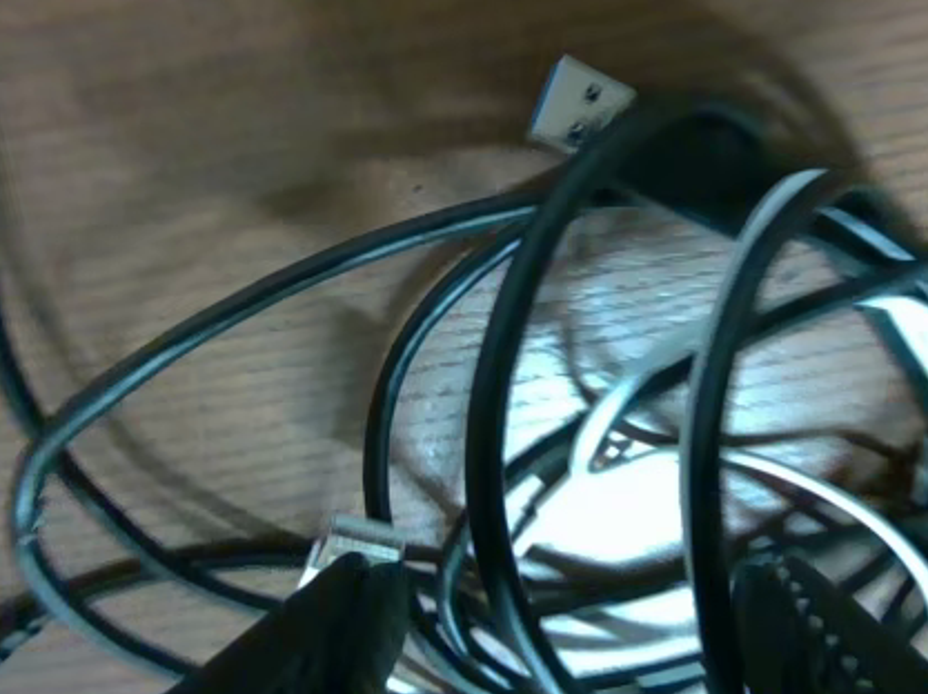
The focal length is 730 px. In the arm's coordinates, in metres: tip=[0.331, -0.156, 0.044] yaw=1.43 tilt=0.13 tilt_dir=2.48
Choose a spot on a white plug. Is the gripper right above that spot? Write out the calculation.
White plug: at (584, 96)
Going straight down, the gripper lands at: (551, 414)
Gap right in the image: about 0.004 m
Gap up in the image: about 0.062 m
Image right, in the arm's axes = (cos(yaw), sin(yaw)) = (cos(1.43), sin(1.43)) = (0.140, 0.990)
Image up, in the arm's axes = (-sin(yaw), cos(yaw)) = (-0.990, 0.140)
Move = gap right * image right + gap up * image up = 0.004 * (0.140, 0.990) + 0.062 * (-0.990, 0.140) = (-0.061, 0.013) m
Target = tip + move = (0.331, -0.156) + (-0.061, 0.013) = (0.270, -0.143) m
Distance to move = sqrt((-0.061)^2 + 0.013^2) = 0.062 m
Lined up (within 0.02 m)? 0.062 >= 0.02, so no
